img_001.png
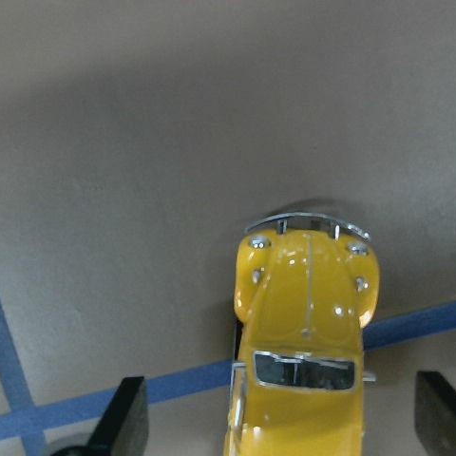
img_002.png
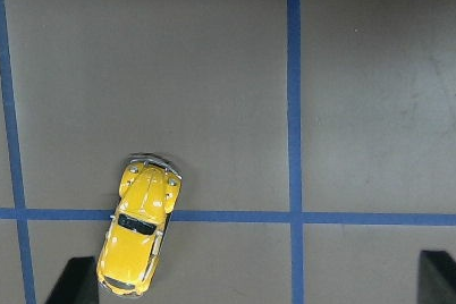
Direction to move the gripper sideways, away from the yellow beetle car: right.
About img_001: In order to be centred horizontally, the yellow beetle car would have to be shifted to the left.
